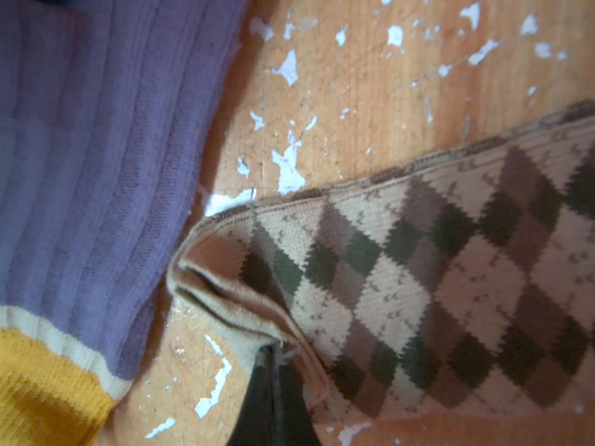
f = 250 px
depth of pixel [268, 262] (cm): 9
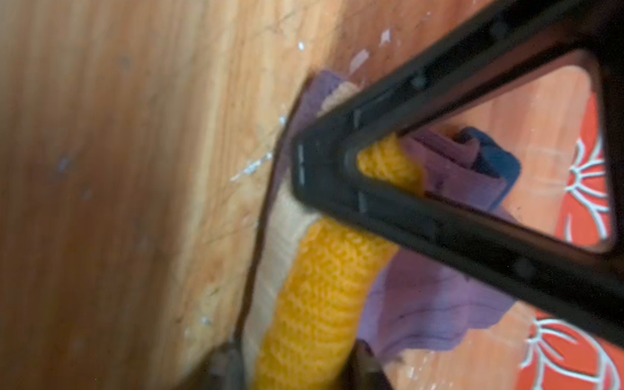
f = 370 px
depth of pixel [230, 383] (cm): 8
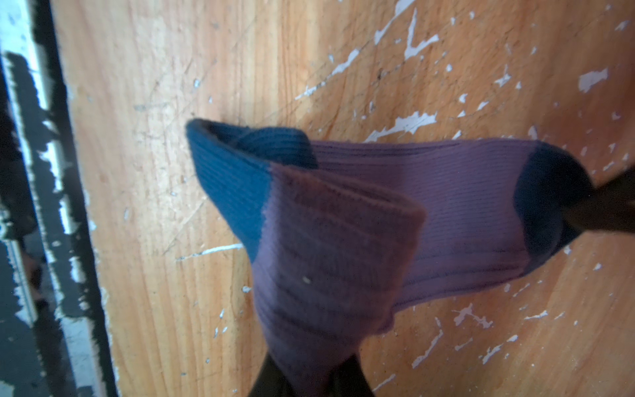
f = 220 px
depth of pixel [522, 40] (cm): 10
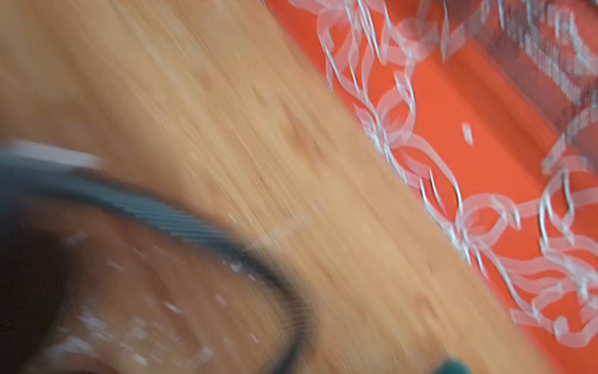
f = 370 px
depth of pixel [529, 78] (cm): 49
